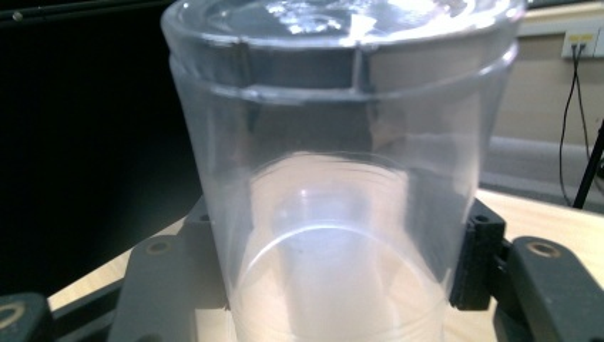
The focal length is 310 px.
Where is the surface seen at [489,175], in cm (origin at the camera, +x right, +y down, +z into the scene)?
(93.8, 2.7, 153.9)

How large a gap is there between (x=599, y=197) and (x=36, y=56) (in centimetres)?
193.3

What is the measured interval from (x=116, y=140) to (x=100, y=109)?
0.325 feet

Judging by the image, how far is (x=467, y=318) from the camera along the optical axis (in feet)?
0.90

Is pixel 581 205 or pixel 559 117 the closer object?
pixel 581 205

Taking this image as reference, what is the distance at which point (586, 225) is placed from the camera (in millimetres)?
342

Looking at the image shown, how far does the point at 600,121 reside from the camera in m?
1.13

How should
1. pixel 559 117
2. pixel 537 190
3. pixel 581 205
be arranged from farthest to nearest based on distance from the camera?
pixel 537 190, pixel 559 117, pixel 581 205

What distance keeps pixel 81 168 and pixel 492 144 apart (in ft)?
5.42

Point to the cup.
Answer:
[335,164]

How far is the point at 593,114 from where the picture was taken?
1.14m

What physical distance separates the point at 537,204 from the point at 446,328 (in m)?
0.23

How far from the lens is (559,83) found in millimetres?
1196

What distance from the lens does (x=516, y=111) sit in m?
1.35

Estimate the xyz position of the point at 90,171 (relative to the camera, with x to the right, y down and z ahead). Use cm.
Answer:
(-58.7, 0.3, 85.5)

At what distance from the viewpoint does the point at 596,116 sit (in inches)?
44.56

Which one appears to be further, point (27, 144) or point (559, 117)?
point (559, 117)

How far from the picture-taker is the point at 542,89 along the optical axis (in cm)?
124.5
